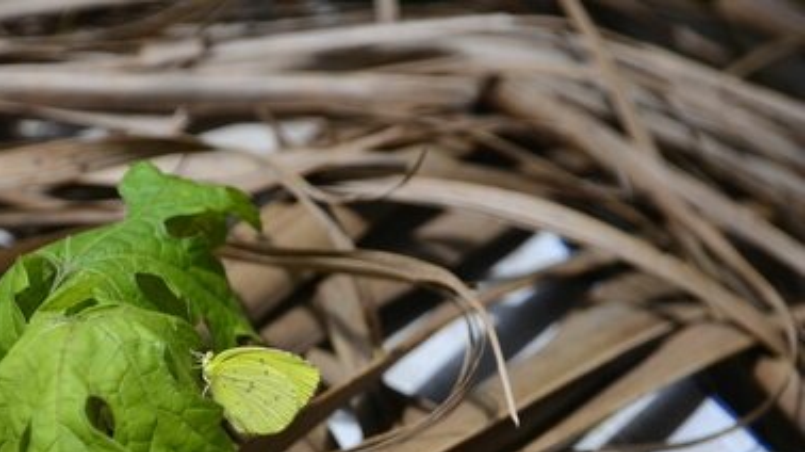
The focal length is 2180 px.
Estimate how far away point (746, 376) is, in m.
0.544
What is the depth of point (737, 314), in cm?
54.4
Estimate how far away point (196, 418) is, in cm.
41.0
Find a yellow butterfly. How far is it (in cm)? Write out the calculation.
Location: (258, 386)
Opposite edges: (203, 378), (309, 395)
Size in the image = sqrt((309 - 203)^2 + (395 - 378)^2) = 107 px
Real size: about 2.2 cm
Distance = focal length * real size / size in the image = 2180 * 2.2 / 107 = 44.8 cm
